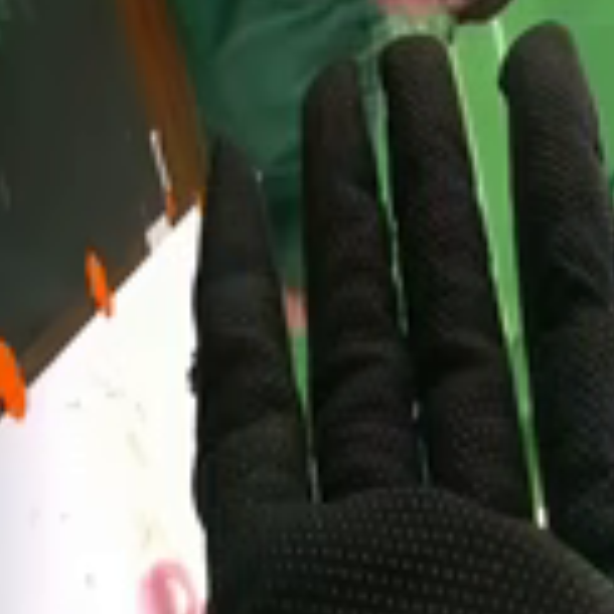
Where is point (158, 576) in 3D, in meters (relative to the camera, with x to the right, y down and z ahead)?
(-0.070, 0.073, 0.296)

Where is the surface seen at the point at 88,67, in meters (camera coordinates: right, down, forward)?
(-0.120, -0.076, 0.343)

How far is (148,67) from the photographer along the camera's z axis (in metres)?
0.442

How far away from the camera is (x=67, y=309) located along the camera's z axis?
0.272 metres

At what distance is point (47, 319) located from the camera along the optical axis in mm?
257

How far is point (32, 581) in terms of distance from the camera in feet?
0.711

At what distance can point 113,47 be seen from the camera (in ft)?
1.254

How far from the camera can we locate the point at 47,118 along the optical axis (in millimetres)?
290

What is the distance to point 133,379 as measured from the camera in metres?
0.316

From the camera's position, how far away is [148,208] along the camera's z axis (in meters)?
0.381

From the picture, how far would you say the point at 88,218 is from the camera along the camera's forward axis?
0.306 meters

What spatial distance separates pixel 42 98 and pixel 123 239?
0.065 meters

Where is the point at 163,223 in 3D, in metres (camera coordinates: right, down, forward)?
(-0.093, -0.032, 0.402)
